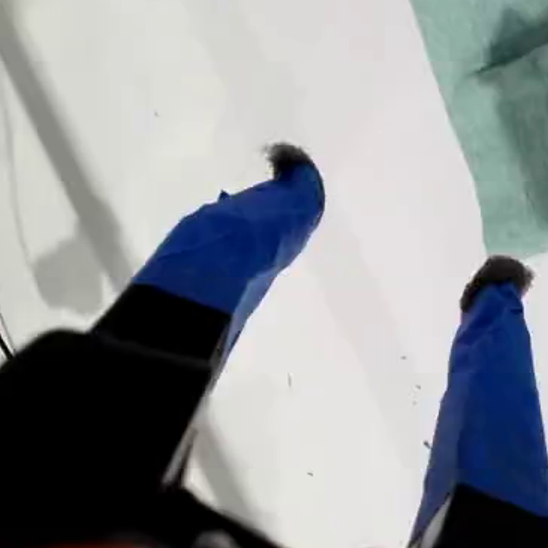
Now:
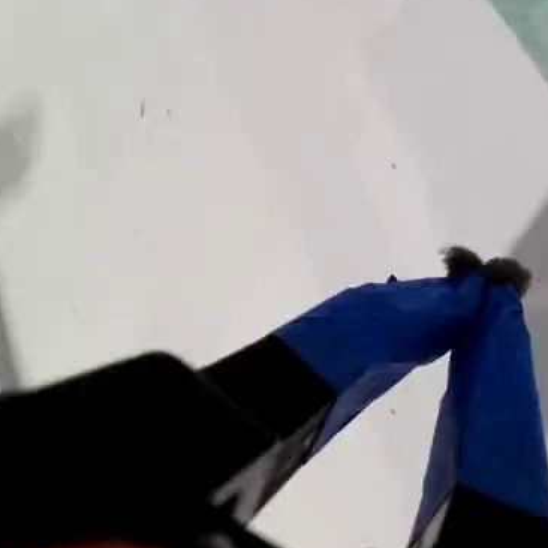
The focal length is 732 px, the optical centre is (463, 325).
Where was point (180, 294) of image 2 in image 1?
[284, 70]
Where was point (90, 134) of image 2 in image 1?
out of view
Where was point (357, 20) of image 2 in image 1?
out of view
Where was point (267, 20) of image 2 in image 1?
out of view
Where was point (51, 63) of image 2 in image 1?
out of view
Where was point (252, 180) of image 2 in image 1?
out of view
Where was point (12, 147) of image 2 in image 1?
out of view
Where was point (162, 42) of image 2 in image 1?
out of view
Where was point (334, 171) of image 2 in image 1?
out of view
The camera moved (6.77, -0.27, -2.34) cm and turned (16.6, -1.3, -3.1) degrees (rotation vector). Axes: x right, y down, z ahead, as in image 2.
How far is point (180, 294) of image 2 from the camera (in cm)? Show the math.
Same point in image 1: (284, 70)
Lens distortion: small
With the camera's turn undone = (284, 70) rotated by (-16.6, 1.3, 3.1) degrees = (319, 284)
Parallax in x = 319 - 180 = 139 px
Pixels from centre = 319 - 463 = -144 px
Depth = (focal length · move right - pixels from centre · move ahead) / parallax = (732 · 6.77 - (-144) · (-2.34)) / 139 = (4955.64 - 336.96) / 139 = 4618.68 / 139 = 33.2 cm
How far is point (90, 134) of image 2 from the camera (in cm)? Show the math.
Same point in image 1: out of view, so can't triangulate
Estimated depth ≈ 35.5 cm
